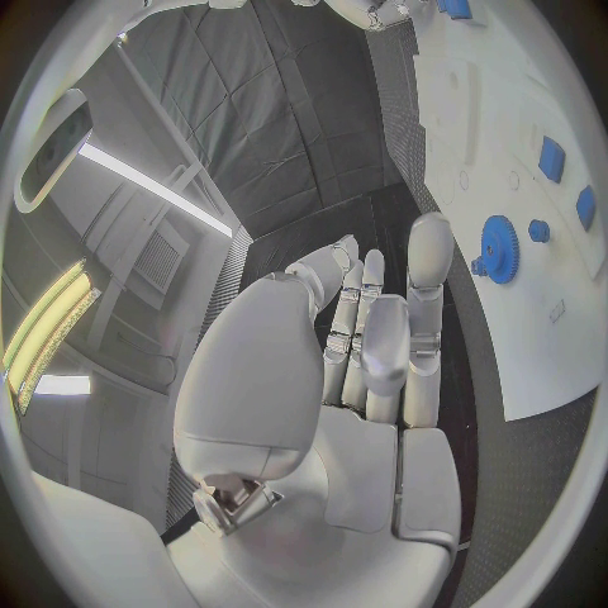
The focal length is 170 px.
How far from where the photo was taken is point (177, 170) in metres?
1.493

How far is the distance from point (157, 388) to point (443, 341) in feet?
6.596

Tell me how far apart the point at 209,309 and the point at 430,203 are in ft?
5.066

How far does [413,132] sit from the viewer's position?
269 millimetres

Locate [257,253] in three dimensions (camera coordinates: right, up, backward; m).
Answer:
(-0.392, 0.324, -1.311)

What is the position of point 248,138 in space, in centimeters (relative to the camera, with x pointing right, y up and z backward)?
(-35.1, 80.4, -82.1)

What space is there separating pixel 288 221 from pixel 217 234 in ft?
3.643

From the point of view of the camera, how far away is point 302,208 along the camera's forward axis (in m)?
1.163

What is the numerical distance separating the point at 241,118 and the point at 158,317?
152.7cm

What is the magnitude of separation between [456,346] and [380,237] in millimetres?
551

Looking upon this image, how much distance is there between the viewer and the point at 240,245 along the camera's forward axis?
1.556 metres

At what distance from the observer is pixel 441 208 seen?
239 millimetres

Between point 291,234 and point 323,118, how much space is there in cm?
65.0

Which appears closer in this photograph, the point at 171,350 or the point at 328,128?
the point at 328,128

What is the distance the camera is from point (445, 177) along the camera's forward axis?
0.202 m

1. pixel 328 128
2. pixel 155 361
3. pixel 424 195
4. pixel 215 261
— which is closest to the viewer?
pixel 424 195

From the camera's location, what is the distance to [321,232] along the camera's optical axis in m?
1.048

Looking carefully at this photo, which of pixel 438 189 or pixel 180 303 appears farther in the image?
pixel 180 303

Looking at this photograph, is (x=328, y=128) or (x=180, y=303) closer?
(x=328, y=128)

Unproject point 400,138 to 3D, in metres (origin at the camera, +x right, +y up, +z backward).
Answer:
(0.256, 0.363, -0.344)

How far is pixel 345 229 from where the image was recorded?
95.5 cm

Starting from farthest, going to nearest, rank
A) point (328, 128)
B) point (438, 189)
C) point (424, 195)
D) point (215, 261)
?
1. point (215, 261)
2. point (328, 128)
3. point (424, 195)
4. point (438, 189)

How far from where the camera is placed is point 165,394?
108.0 cm
